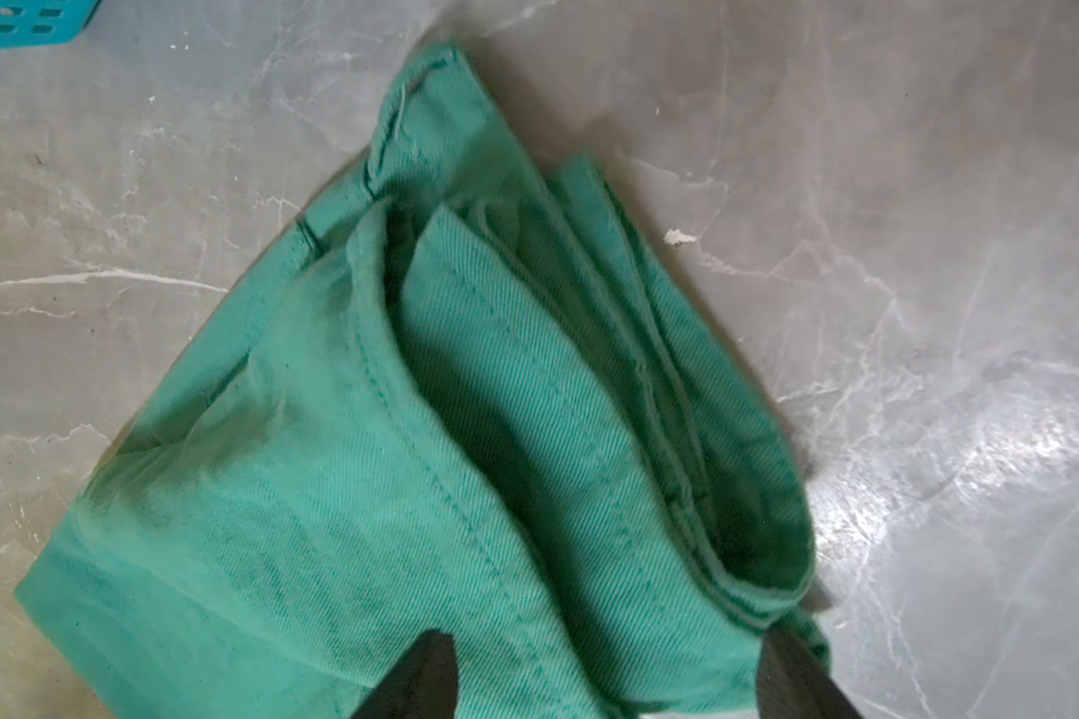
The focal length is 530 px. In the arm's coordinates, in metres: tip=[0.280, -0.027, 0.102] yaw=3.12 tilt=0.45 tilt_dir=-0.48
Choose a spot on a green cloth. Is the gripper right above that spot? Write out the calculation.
Green cloth: pixel (410, 414)
Going straight down, the gripper lands at: (696, 459)
Error right in the picture ≈ -0.073 m
Error up in the picture ≈ 0.018 m
Picture right, in the arm's axes = (cos(yaw), sin(yaw)) = (cos(3.12), sin(3.12)) = (-1.000, 0.022)
Picture up, in the arm's axes = (-sin(yaw), cos(yaw)) = (-0.022, -1.000)
Move = error right · picture right + error up · picture up = -0.073 · (-1.000, 0.022) + 0.018 · (-0.022, -1.000) = (0.073, -0.020) m
Goal = tip + move = (0.280, -0.027) + (0.073, -0.020) = (0.353, -0.047) m
Length of the move = √(0.073² + (-0.020)²) = 0.076 m
Lined up (within 0.02 m)? 0.076 ≥ 0.02, so no
